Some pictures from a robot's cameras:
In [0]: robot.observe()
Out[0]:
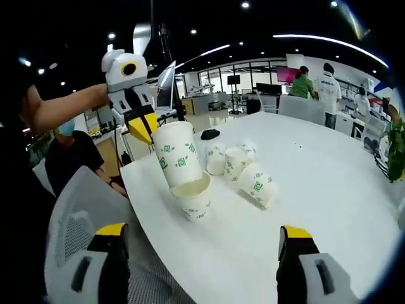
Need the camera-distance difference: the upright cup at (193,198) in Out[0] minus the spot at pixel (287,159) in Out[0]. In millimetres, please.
-189 millimeters.
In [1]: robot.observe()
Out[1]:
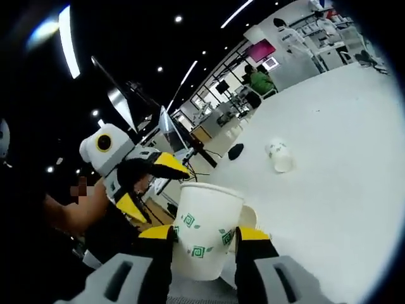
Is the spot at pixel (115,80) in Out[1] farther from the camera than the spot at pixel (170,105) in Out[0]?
No.
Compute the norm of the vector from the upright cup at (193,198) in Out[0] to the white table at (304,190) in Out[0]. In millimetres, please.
285 millimeters.
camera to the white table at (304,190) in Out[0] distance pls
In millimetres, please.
270 millimeters.
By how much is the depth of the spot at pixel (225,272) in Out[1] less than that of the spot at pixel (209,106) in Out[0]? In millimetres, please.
4543 millimeters.
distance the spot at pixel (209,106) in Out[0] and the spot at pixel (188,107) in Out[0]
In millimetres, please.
794 millimeters.
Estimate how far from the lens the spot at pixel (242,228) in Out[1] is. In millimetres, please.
95 millimeters.
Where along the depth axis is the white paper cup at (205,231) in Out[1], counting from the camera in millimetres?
89 millimeters.
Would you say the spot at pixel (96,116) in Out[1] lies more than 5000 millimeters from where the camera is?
No.
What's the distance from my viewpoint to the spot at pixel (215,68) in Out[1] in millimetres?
4625 millimeters.
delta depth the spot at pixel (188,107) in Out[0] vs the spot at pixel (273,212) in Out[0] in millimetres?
4418 millimeters.
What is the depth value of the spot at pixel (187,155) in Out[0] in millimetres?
184 millimeters.
